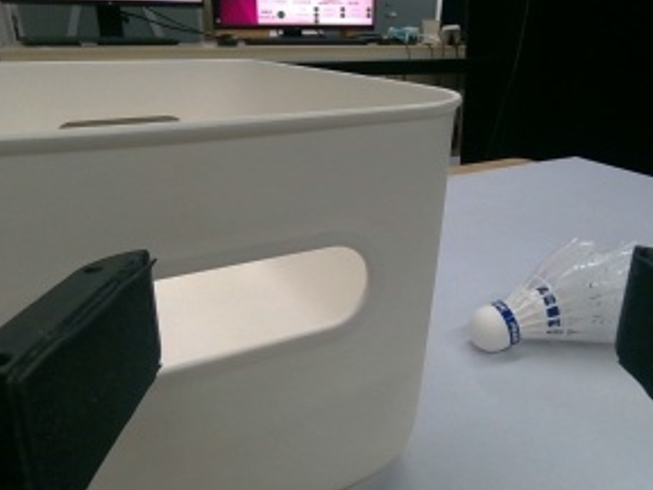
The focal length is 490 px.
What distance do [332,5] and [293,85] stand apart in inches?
66.50

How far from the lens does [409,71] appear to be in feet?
5.044

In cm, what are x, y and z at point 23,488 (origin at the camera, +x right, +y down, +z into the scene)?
(-3.5, 2.8, 5.8)

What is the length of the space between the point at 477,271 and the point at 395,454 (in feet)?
0.668

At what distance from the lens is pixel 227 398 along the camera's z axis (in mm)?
142

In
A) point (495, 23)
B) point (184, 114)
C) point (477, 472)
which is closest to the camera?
point (477, 472)

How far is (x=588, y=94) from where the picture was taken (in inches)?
47.32

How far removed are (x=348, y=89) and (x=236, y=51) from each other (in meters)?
1.371

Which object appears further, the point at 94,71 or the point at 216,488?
the point at 94,71

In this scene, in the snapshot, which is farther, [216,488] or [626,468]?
[626,468]

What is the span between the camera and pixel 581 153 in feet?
4.084

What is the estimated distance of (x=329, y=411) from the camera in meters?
0.166

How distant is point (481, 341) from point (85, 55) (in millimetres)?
1308

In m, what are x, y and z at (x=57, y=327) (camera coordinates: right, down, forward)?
(-0.035, 0.011, 0.065)

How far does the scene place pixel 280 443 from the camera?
0.160 meters

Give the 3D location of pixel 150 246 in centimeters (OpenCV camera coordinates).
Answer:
(-4.1, 0.0, 11.6)

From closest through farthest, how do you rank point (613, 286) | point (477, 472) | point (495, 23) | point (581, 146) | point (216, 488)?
1. point (216, 488)
2. point (477, 472)
3. point (613, 286)
4. point (581, 146)
5. point (495, 23)

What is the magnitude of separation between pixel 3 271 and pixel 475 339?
0.236 m

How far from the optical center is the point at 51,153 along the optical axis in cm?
9.9

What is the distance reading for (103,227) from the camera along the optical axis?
109 millimetres

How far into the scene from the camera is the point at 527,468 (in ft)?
0.667

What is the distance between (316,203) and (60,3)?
174.0 cm

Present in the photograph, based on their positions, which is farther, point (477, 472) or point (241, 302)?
point (241, 302)
